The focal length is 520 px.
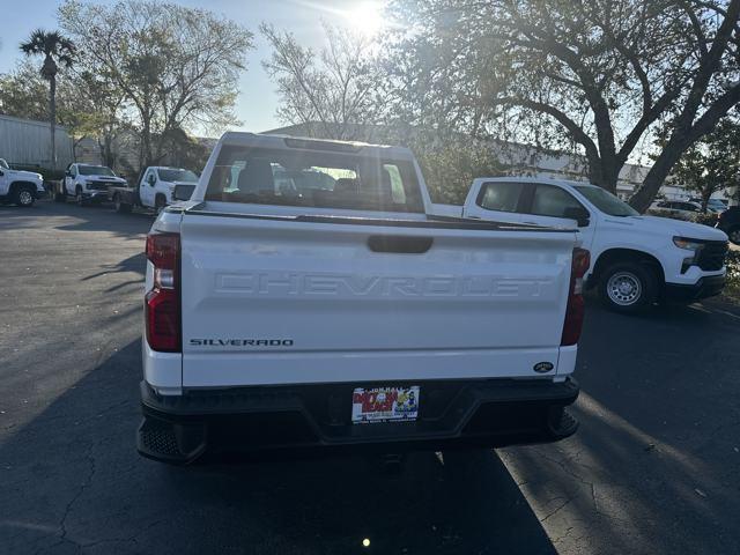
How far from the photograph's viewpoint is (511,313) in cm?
266

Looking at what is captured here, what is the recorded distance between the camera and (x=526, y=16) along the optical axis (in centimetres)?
1107

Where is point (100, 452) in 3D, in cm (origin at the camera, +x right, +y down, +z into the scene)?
(-174, 113, 338)

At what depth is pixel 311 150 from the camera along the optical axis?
4.43 metres

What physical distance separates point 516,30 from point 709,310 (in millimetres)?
7063

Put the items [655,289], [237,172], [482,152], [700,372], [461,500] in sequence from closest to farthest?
[461,500], [237,172], [700,372], [655,289], [482,152]

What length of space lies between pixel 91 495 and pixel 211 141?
4681 cm

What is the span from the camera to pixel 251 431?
240 cm

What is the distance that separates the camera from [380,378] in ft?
8.39

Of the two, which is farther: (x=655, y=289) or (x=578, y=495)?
(x=655, y=289)

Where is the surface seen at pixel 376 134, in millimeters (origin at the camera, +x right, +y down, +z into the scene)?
(166, -3730, 13688)

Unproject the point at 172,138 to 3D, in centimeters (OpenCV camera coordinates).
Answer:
(-1381, -976, 3672)

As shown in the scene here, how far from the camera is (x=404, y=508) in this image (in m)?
2.96

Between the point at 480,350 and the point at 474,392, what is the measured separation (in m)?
0.21

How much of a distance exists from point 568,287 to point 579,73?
10079 mm

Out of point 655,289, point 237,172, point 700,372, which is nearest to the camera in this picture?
point 237,172

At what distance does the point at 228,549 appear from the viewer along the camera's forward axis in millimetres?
2549

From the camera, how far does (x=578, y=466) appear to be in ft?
11.6

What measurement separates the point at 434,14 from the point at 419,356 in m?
10.8

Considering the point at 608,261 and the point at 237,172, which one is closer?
the point at 237,172

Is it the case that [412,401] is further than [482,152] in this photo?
No

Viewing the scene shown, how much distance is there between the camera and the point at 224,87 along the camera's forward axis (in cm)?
3459

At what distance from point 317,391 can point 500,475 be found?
5.13 ft
